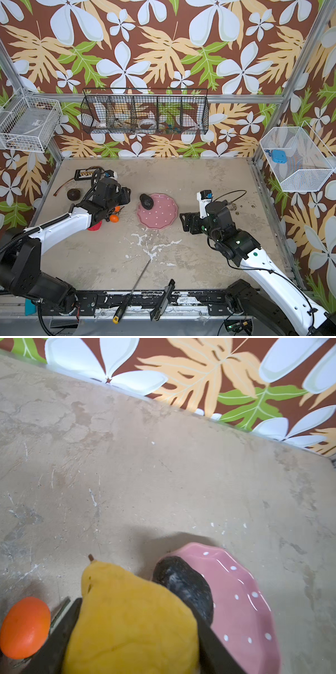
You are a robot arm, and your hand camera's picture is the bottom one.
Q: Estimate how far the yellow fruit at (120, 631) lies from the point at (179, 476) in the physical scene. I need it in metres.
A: Approximately 0.290 m.
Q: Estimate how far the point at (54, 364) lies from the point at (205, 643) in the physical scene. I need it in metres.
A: Approximately 0.442 m.
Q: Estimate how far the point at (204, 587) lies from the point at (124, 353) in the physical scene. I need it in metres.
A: Approximately 0.374 m.
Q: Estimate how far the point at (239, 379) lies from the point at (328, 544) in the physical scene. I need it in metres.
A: Approximately 0.371 m.
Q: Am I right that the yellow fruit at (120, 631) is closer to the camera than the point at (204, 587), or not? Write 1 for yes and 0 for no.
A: 1
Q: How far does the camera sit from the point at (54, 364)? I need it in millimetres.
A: Around 315 mm.
